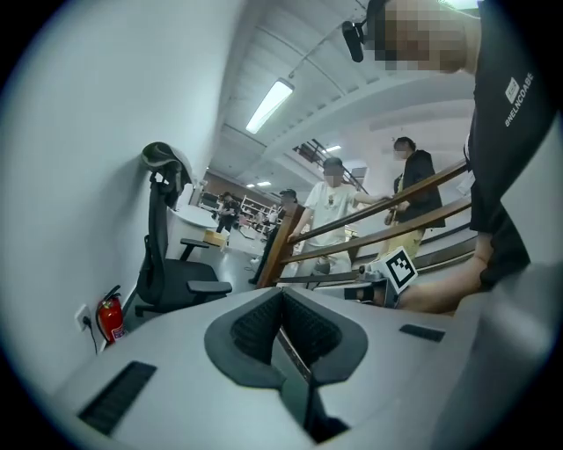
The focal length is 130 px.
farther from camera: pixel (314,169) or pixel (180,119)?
pixel (314,169)
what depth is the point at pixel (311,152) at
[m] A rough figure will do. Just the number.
3.9
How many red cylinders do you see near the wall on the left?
There is one red cylinder near the wall on the left.
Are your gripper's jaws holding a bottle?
No, there is no bottle in my gripper's jaws.
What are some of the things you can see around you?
People, office chair, wooden railing, fire extinguisher, ceiling lights
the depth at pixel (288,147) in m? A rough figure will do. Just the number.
2.4
